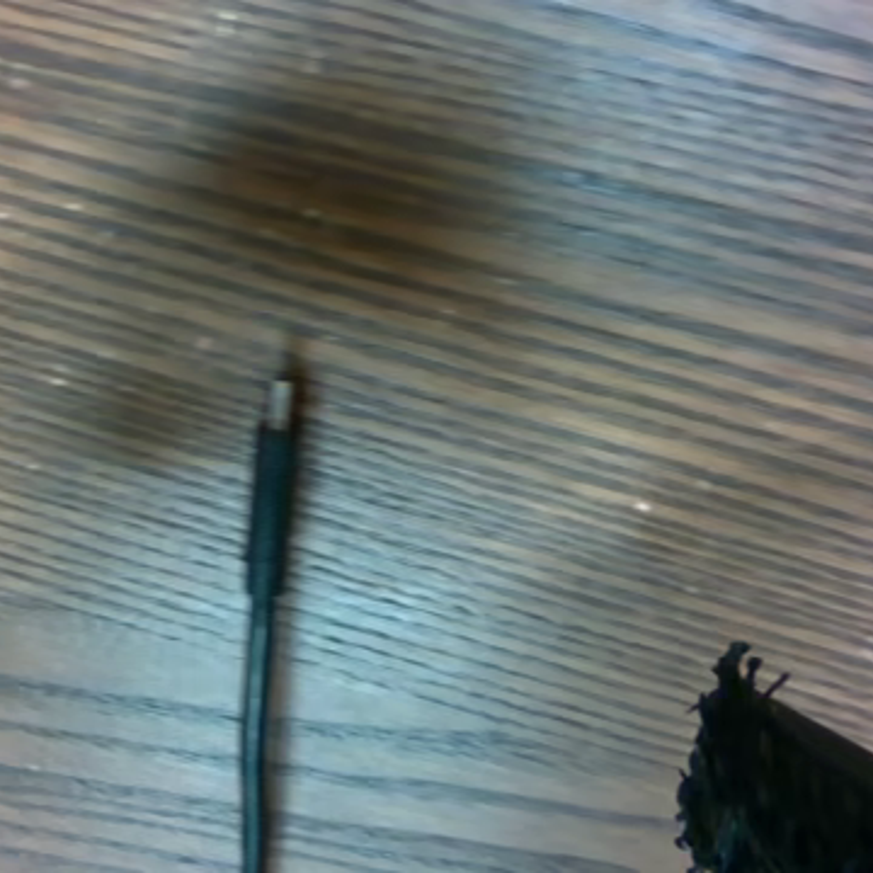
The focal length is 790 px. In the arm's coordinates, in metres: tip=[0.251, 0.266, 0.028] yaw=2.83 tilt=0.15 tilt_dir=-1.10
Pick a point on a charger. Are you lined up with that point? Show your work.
Charger: at (260, 668)
Where the gripper would land: (348, 570)
Error right in the image: about -0.015 m
Error up in the image: about -0.021 m
Image right, in the arm's axes = (cos(yaw), sin(yaw)) = (cos(2.83), sin(2.83)) = (-0.952, 0.307)
Image up, in the arm's axes = (-sin(yaw), cos(yaw)) = (-0.307, -0.952)
Move = error right * image right + error up * image up = -0.015 * (-0.952, 0.307) + (-0.021) * (-0.307, -0.952) = (0.021, 0.015) m
Goal = tip + move = (0.251, 0.266) + (0.021, 0.015) = (0.272, 0.281) m
Distance to move = sqrt(0.021^2 + 0.015^2) = 0.026 m
Lined up (within 0.02 m)? 0.026 >= 0.02, so no
